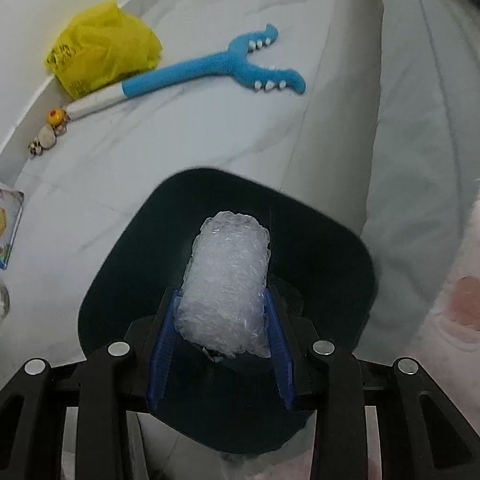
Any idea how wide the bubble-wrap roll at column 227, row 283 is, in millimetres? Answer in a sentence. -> The width across the bubble-wrap roll at column 227, row 283 works out to 34 millimetres.
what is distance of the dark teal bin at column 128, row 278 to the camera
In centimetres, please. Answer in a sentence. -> From the lens, the dark teal bin at column 128, row 278 is about 28.4 centimetres away.
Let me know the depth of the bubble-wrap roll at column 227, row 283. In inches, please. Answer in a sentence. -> From where the picture was taken, the bubble-wrap roll at column 227, row 283 is about 4.3 inches away.
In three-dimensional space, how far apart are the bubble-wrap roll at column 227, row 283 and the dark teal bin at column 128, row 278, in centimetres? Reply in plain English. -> Straight-line distance, the bubble-wrap roll at column 227, row 283 to the dark teal bin at column 128, row 278: 20.4 centimetres.
